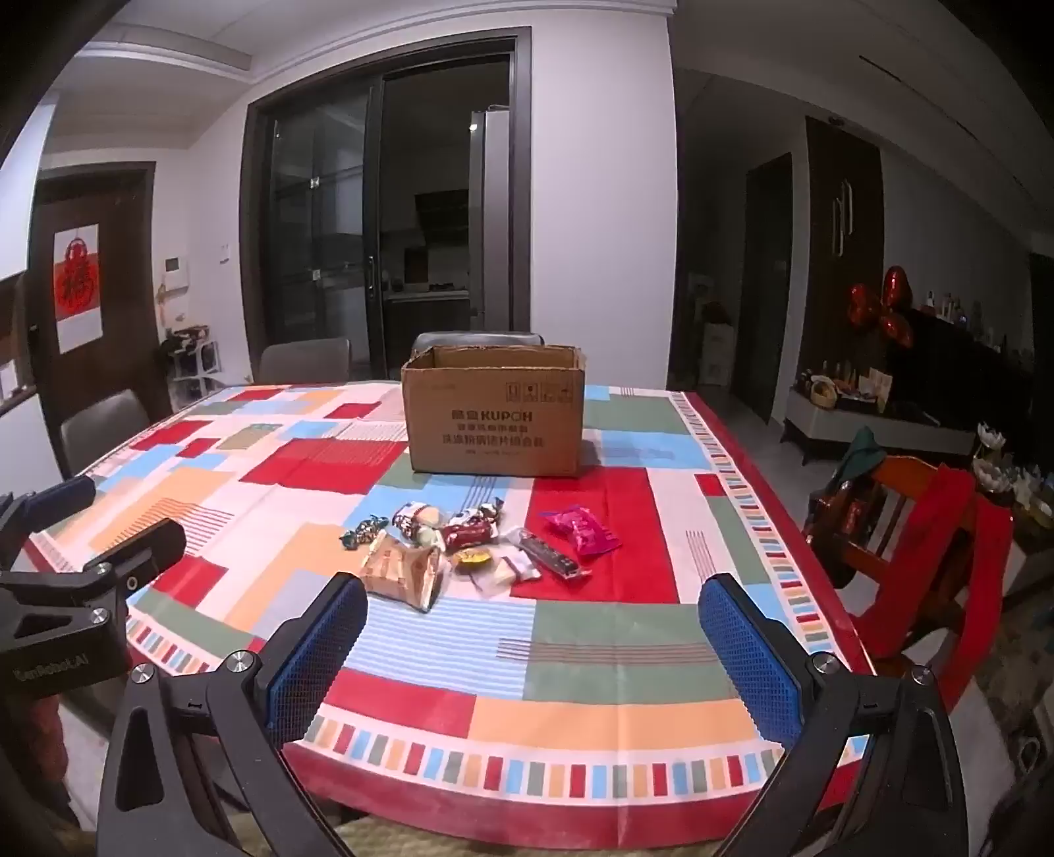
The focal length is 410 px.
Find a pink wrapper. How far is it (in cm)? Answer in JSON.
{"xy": [576, 522], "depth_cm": 42.0}
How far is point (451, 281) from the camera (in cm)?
372.5
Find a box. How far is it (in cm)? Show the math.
Pixel: (485, 409)
Endpoints: (404, 411), (582, 411)
Size in the image = 582 - 404 = 178 px
Actual size: about 23.1 cm
Distance = focal length * actual size / size in the image = 410 * 23.1 / 178 = 53.2 cm
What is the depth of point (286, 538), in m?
0.414
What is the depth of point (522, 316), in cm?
163.4
